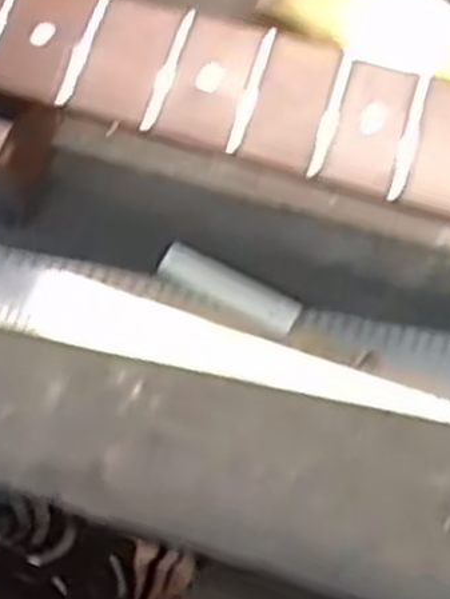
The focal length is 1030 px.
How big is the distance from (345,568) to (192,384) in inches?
3.03

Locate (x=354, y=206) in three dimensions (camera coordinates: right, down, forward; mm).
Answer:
(49, -36, 394)

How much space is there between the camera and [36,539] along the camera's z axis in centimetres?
44.1

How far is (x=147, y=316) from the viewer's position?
377 millimetres

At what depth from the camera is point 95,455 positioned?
1.198 ft

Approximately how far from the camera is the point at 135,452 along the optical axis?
0.367 meters

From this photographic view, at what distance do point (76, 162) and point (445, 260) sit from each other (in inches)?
5.64

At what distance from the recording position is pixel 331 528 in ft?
1.192

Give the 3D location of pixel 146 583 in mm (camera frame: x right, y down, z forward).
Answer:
(-35, 122, 471)

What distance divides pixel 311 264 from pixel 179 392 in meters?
0.067

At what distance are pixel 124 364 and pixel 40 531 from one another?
0.364 feet

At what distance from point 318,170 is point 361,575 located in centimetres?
13.4

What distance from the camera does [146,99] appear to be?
0.329 metres

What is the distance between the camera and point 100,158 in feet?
1.302

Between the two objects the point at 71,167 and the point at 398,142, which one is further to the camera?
the point at 71,167

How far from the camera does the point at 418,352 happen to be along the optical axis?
377mm

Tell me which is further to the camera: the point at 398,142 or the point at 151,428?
the point at 151,428

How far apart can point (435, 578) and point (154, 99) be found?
0.588 ft

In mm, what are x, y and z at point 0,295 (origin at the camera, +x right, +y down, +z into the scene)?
(-83, -1, 381)

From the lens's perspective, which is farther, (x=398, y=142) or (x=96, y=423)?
(x=96, y=423)

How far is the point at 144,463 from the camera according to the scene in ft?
1.203
